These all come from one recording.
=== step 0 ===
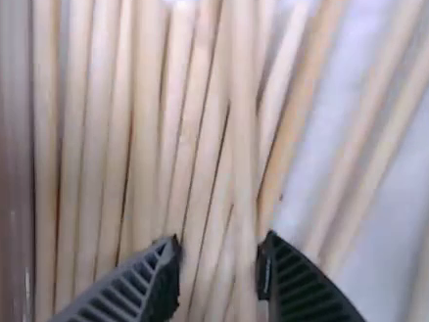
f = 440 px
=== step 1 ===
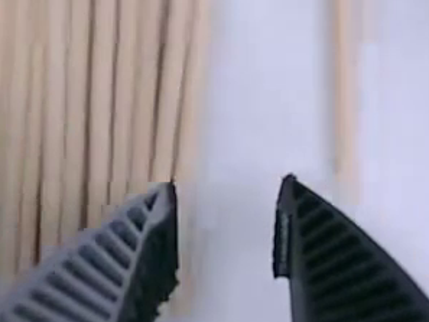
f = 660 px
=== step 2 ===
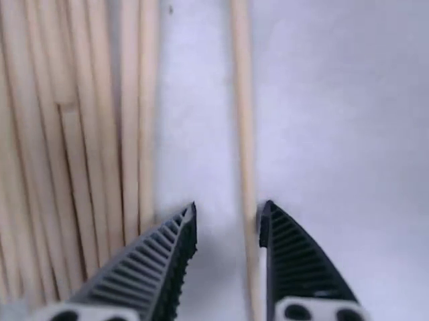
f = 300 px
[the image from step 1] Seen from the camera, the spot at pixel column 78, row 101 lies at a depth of 0.168 meters.
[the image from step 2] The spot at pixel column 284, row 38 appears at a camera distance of 0.099 meters.
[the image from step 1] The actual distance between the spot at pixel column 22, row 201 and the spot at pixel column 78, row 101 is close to 0.034 meters.
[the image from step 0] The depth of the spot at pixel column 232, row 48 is 0.124 meters.
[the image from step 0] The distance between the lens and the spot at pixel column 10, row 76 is 0.132 meters.
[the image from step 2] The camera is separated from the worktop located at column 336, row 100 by 0.107 meters.
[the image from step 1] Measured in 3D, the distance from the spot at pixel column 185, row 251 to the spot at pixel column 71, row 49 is 0.064 meters.
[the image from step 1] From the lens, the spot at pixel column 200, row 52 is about 0.162 meters away.
